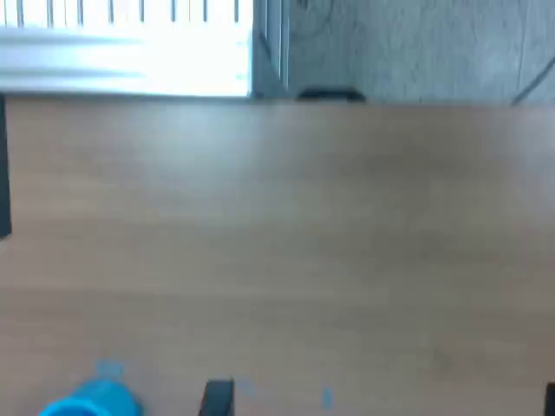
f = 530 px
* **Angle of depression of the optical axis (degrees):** 81
